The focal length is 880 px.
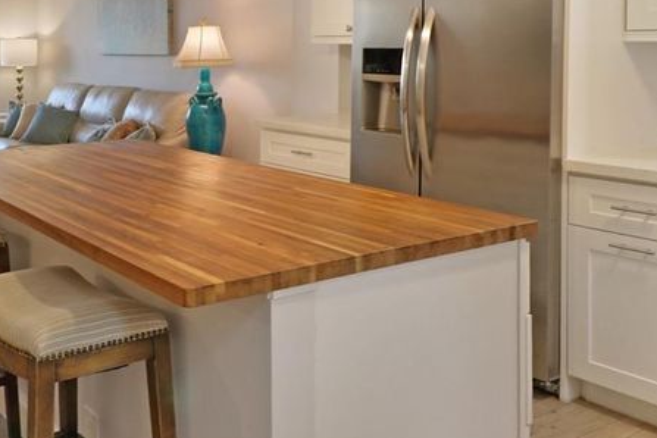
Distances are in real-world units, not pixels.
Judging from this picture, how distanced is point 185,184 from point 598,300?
1580 mm

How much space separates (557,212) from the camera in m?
3.34

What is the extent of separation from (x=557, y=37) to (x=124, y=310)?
2.03 m

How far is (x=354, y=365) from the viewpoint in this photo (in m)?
1.82

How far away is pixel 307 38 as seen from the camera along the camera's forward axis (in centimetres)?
530

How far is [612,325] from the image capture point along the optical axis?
3284mm

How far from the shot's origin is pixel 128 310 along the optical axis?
5.94ft

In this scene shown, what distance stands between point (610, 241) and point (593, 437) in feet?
2.13

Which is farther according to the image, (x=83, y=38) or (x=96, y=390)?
(x=83, y=38)

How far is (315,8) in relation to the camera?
181 inches

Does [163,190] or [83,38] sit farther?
[83,38]

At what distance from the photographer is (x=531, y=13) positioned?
10.7 feet

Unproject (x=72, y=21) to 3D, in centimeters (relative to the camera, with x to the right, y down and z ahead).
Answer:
(-252, -196, 840)

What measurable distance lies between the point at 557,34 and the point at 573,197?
569 mm

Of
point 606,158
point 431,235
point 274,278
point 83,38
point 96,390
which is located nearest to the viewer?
point 274,278

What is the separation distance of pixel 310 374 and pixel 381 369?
205mm

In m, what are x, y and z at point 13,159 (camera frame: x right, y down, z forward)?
(-1.06, -0.20, 2.85)

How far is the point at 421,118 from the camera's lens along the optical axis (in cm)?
359

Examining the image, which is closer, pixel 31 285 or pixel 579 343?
pixel 31 285

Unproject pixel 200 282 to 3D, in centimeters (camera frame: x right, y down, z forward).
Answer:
(-22, 11, 148)

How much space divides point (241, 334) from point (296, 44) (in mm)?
3937

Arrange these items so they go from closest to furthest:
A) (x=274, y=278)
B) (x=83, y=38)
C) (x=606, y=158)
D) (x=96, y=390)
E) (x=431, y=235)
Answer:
(x=274, y=278) → (x=431, y=235) → (x=96, y=390) → (x=606, y=158) → (x=83, y=38)

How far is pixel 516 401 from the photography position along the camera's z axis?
218cm
